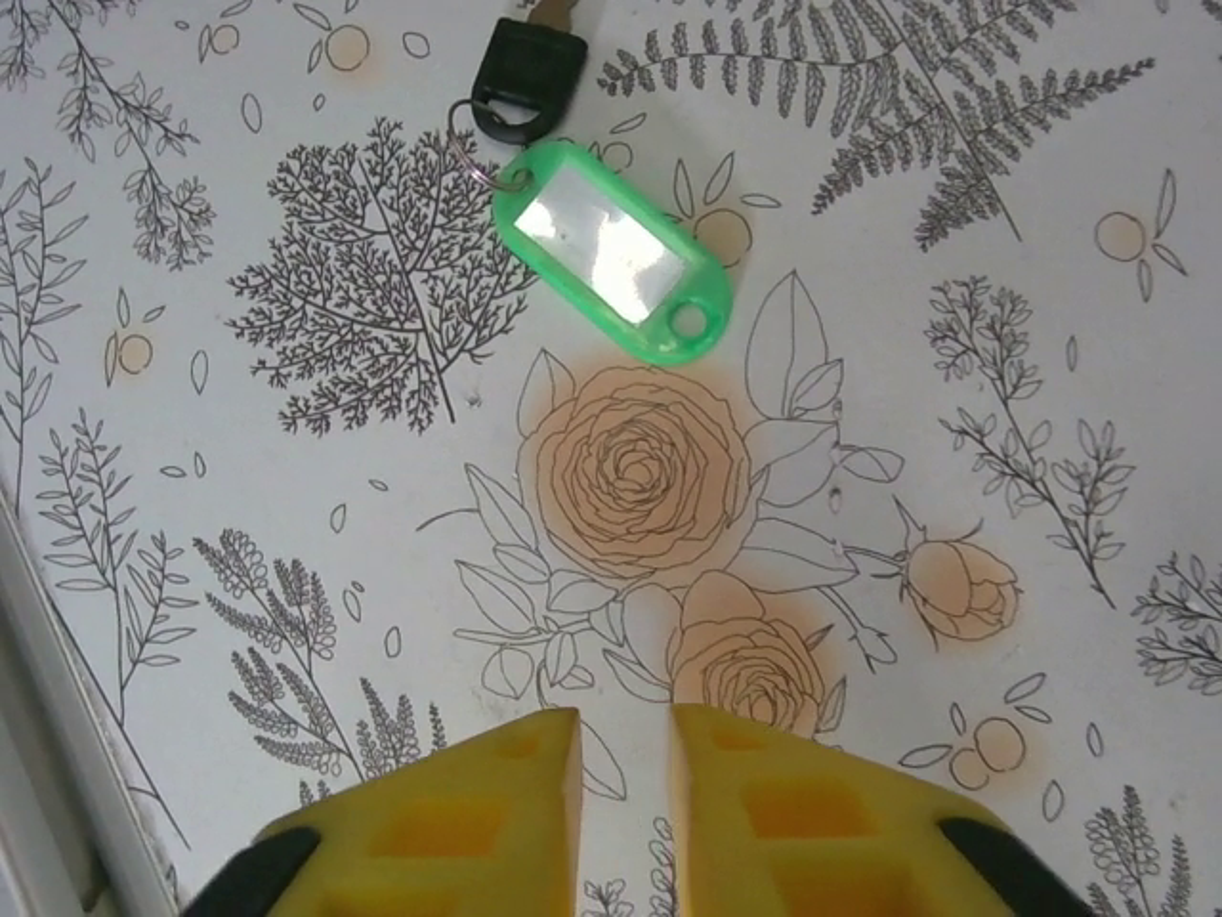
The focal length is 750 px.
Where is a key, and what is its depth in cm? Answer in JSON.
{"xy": [531, 65], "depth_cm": 13.3}
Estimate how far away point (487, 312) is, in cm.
13.6
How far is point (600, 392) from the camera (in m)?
0.133
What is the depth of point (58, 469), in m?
0.144
